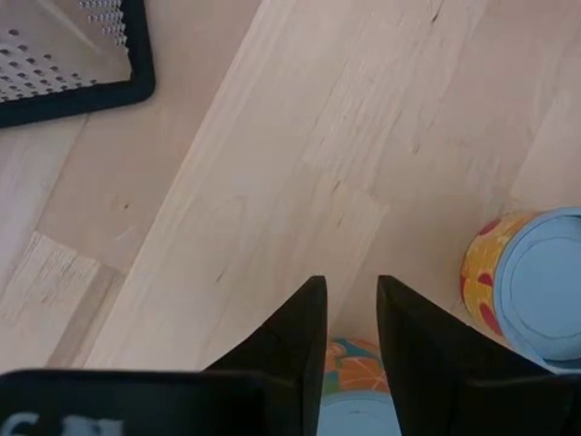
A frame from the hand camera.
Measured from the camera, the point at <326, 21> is 17.9 centimetres away.
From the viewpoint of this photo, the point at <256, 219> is 18.0 centimetres away.
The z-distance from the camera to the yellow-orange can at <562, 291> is 15.0 centimetres.
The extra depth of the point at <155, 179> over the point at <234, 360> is 12.0 centimetres.
